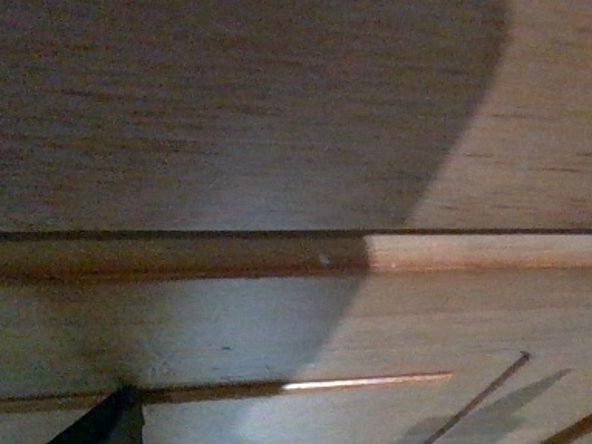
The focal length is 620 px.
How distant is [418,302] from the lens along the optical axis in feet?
0.258

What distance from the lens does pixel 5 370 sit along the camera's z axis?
0.284ft

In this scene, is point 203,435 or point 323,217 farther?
point 203,435

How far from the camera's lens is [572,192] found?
0.068m

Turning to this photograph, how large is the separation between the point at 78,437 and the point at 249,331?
0.027 metres

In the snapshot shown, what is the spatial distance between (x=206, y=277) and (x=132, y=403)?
0.123 ft

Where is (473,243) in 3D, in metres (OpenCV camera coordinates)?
(0.021, 0.003, 0.072)

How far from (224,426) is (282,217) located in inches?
2.62

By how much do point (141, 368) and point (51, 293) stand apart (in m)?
0.028

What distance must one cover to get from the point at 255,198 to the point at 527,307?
0.045 metres

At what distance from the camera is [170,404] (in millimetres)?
104

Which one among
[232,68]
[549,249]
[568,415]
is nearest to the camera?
[232,68]

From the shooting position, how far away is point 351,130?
0.058 metres

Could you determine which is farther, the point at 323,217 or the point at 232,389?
the point at 232,389

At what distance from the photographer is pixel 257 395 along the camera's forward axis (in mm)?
105

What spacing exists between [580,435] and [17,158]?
15.5cm

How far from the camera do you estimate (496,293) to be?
3.12 inches

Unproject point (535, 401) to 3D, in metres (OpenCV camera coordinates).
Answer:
(0.053, 0.040, 0.131)

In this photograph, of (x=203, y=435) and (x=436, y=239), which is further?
(x=203, y=435)

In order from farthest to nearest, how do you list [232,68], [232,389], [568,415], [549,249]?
[568,415] → [232,389] → [549,249] → [232,68]

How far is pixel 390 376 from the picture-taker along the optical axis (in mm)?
105

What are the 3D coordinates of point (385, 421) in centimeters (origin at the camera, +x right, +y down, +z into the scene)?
(1.9, 4.3, 12.9)

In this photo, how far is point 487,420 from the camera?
0.455ft
